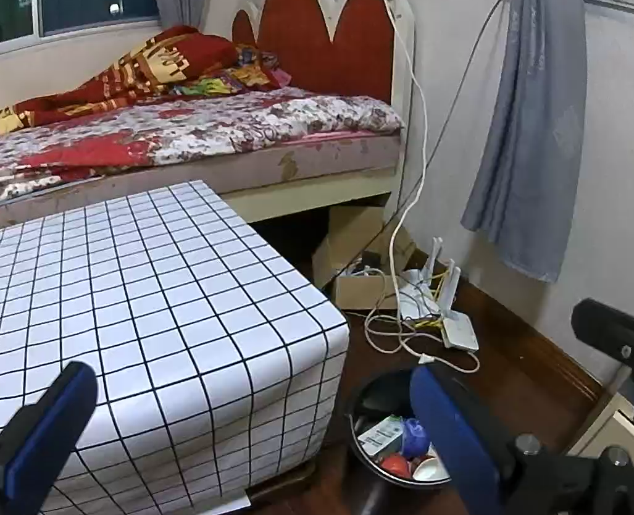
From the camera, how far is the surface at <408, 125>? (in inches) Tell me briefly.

The surface at <408, 125> sits about 46.4 inches away.

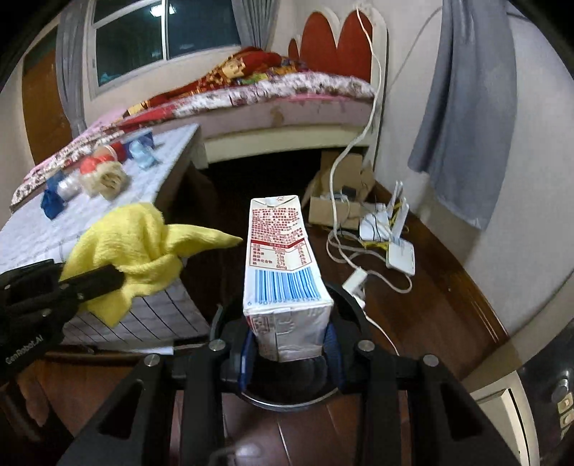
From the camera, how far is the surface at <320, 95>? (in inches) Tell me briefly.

The surface at <320, 95> sits about 26.8 inches away.

